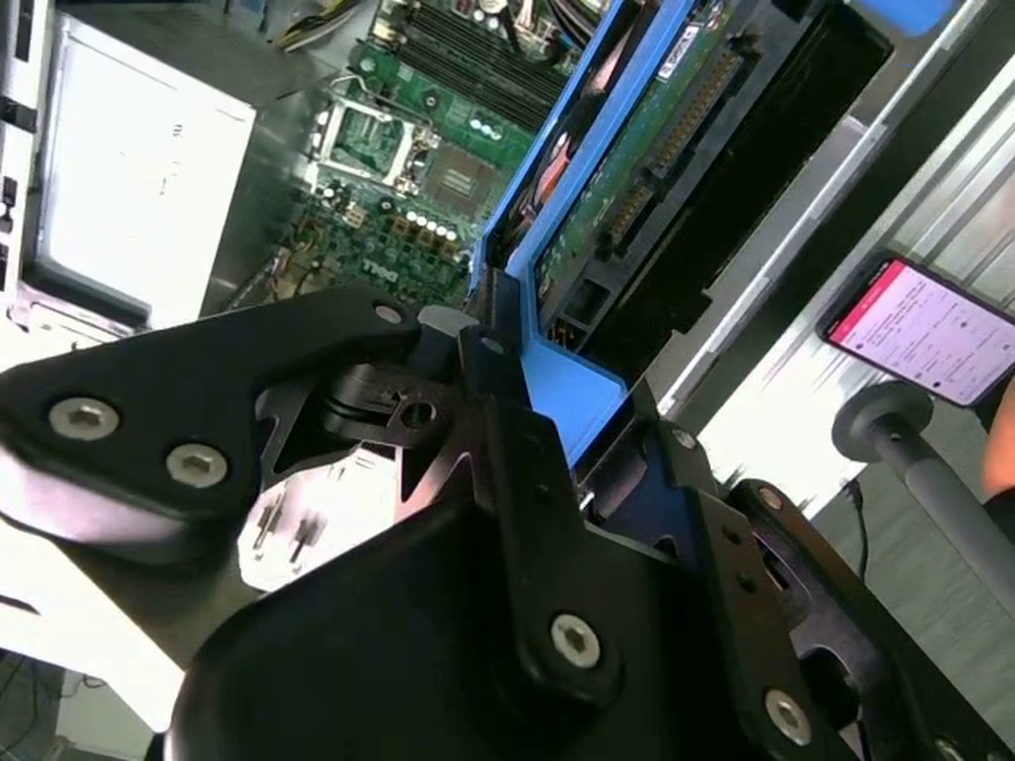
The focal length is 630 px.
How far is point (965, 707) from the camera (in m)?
0.087
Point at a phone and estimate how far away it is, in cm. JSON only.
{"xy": [896, 317], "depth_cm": 47.0}
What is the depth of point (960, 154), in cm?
42.2
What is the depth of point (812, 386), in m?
0.519
